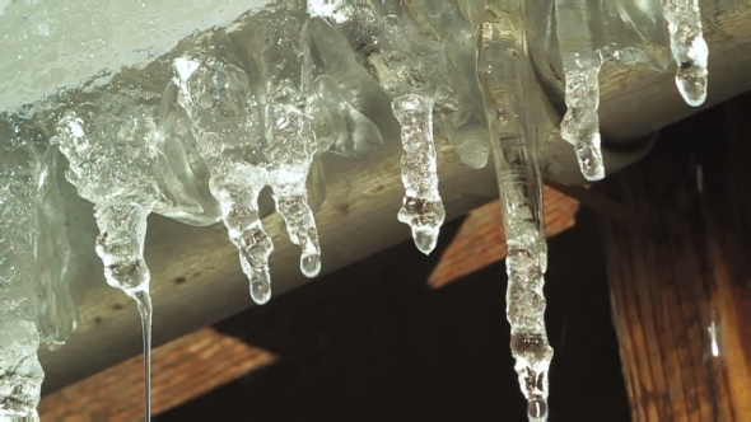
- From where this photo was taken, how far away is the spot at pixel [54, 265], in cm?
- 118.2 centimetres
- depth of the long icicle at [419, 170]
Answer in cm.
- 98.6 centimetres
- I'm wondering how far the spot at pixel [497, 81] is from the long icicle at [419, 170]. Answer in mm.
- 75 millimetres
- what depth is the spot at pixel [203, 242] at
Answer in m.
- 1.188 metres
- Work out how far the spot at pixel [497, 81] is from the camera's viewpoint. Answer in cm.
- 99.3 centimetres
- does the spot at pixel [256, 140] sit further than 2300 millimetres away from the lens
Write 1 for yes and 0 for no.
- 0
